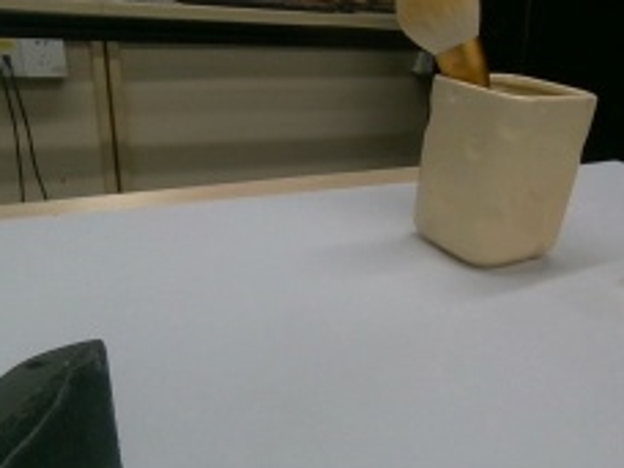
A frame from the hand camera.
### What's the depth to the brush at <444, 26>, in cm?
34.7 cm.

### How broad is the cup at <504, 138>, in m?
0.097 m.

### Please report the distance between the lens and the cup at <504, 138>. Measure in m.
0.341 m.

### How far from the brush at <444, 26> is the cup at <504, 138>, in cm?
7.6 cm.

